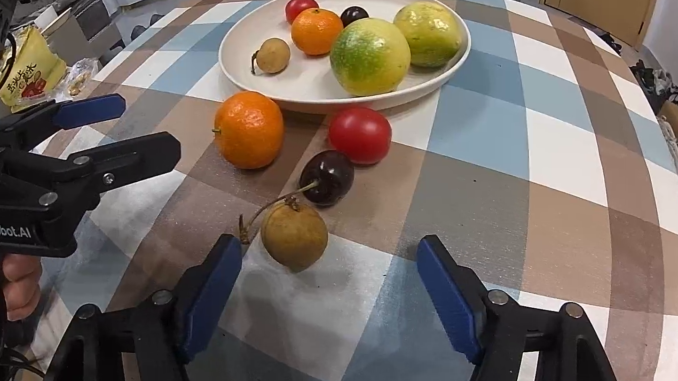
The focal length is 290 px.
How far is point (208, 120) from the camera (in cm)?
19.6
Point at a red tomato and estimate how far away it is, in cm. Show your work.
Position in the image: (360, 133)
Endpoints: (328, 135), (391, 135)
Apparent size = 391 - 328 = 63 px
Actual size ≈ 3.1 cm
Distance = focal length · actual size / apparent size = 290 · 3.1 / 63 = 14.3 cm
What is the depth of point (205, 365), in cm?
9.9
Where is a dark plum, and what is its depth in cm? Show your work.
Position in the image: (328, 167)
Endpoints: (306, 198), (347, 157)
Apparent size = √((347 - 306)² + (198 - 157)²) = 58 px
Actual size ≈ 2.7 cm
Distance = focal length · actual size / apparent size = 290 · 2.7 / 58 = 13.5 cm
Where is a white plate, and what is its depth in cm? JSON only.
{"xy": [308, 87], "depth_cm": 19.6}
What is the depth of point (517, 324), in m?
0.06
